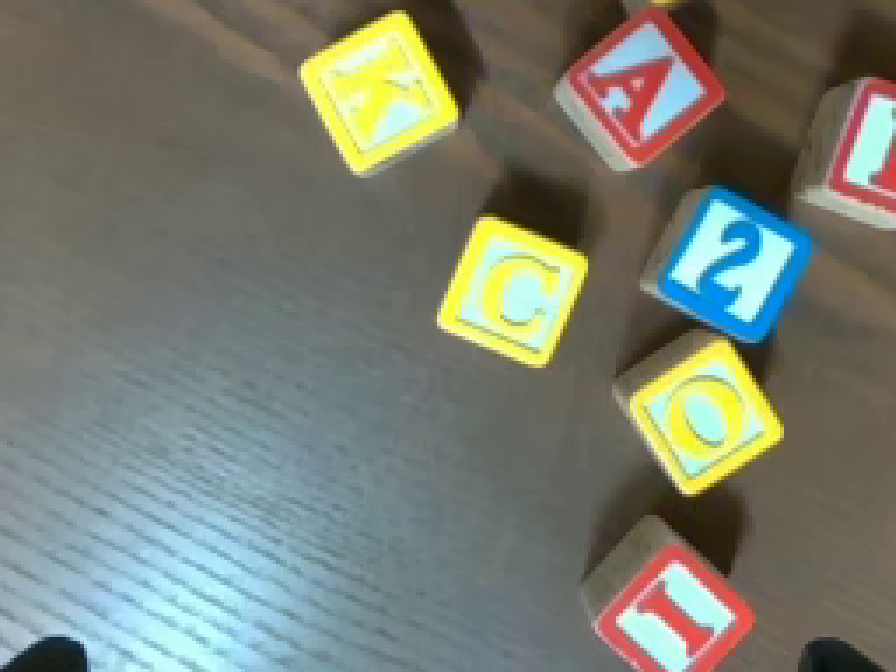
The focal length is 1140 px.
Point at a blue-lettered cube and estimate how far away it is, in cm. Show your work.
Position in the image: (726, 264)
Endpoints: (665, 231), (790, 293)
Span in the image = sqrt((790 - 665)**2 + (293 - 231)**2) = 140 px
Real span ~ 3.4 cm
Distance from the camera = focal length * real span / span in the image = 1140 * 3.4 / 140 = 27.7 cm
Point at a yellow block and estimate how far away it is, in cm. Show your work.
Position in the image: (376, 89)
Endpoints: (350, 39), (408, 147)
Span in the image = sqrt((408 - 350)**2 + (147 - 39)**2) = 123 px
Real span ~ 2.9 cm
Distance from the camera = focal length * real span / span in the image = 1140 * 2.9 / 123 = 26.9 cm
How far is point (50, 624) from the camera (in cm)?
31.6
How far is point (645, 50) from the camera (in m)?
0.274
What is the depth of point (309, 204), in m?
0.308
